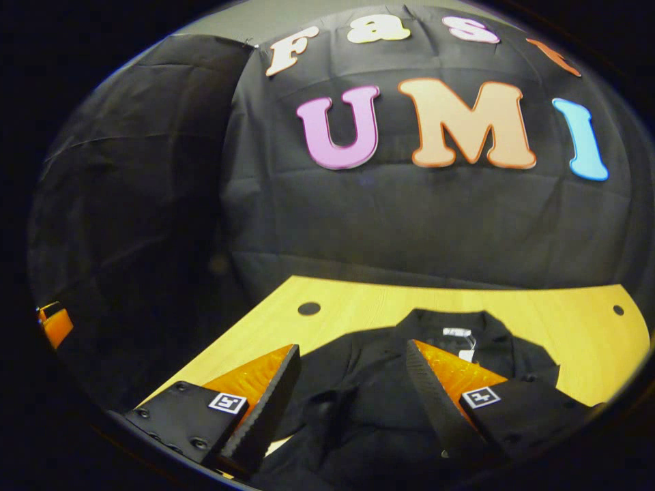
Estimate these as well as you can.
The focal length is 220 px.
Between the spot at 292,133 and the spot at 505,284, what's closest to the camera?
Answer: It's the spot at 505,284.
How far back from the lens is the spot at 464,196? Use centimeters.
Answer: Around 50.7 cm.
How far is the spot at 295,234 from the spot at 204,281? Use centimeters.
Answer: Close to 50.0 cm.
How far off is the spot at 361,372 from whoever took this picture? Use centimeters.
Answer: The spot at 361,372 sits about 28.7 cm away.
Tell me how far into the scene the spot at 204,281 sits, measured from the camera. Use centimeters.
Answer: Looks like 89.6 cm.
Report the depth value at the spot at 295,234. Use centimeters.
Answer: I'd estimate 82.6 cm.
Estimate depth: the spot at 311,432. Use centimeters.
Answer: 18.2 cm from the camera.
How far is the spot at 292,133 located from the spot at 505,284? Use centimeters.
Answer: roughly 88.5 cm
